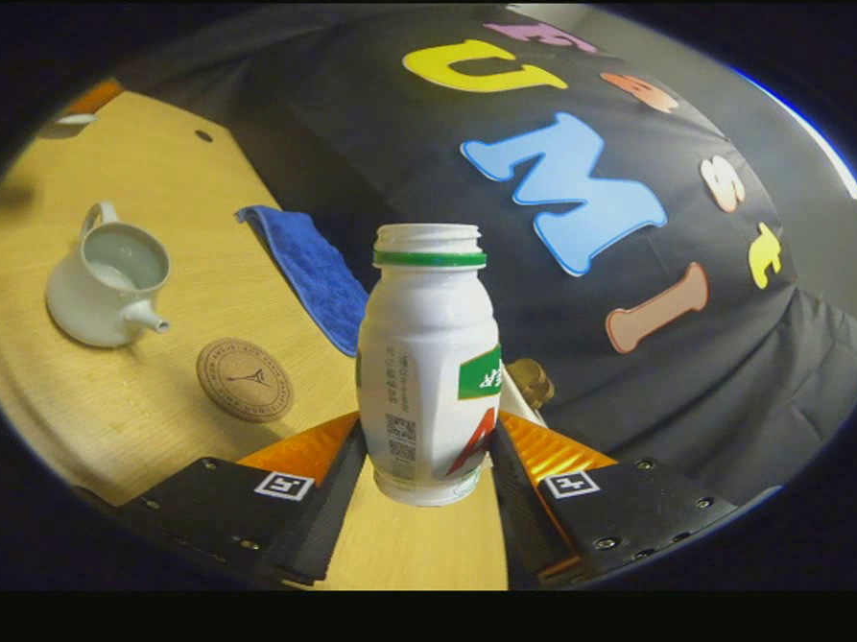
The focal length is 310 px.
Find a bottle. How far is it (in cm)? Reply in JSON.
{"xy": [429, 366], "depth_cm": 9.4}
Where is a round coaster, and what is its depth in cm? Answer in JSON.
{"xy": [242, 375], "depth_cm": 17.6}
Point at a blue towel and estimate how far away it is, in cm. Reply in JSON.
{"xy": [331, 294], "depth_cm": 35.2}
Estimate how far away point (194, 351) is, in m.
0.15
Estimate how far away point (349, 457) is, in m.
0.10
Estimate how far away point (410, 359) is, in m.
0.09
